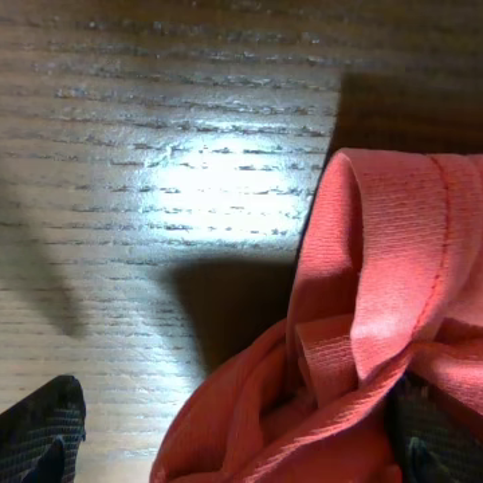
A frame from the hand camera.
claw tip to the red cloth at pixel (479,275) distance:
5.6 centimeters
